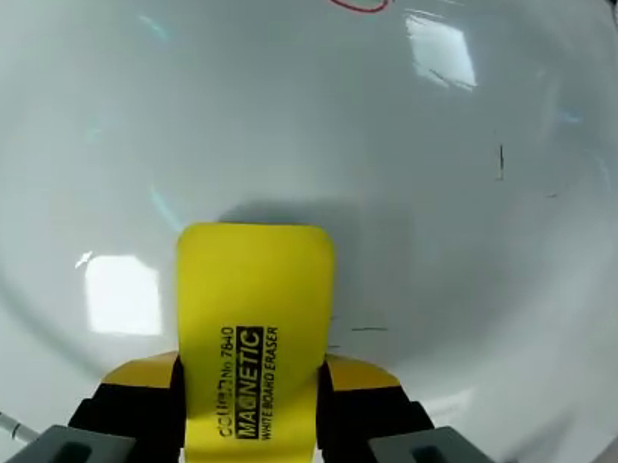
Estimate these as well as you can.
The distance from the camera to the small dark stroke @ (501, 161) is 136 millimeters.
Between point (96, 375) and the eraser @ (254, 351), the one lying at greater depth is point (96, 375).
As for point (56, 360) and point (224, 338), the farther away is point (56, 360).
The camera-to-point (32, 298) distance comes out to 106 millimeters.
